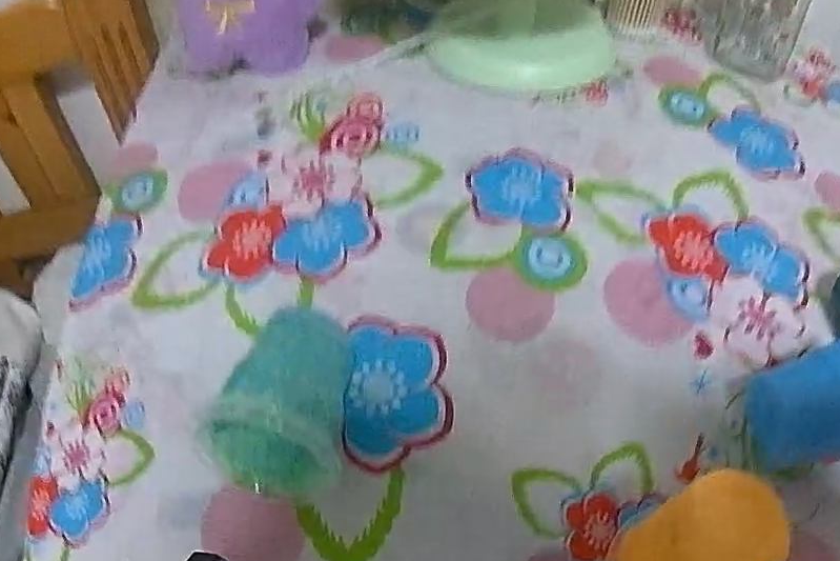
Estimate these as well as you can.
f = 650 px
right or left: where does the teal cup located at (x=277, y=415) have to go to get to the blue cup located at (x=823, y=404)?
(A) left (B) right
(B)
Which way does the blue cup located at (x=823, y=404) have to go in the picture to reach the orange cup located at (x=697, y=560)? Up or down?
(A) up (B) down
(B)
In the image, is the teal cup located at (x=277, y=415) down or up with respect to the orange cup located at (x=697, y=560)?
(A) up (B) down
(A)
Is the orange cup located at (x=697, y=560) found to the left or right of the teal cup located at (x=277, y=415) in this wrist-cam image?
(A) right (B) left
(A)
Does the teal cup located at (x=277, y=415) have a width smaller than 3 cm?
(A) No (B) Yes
(A)
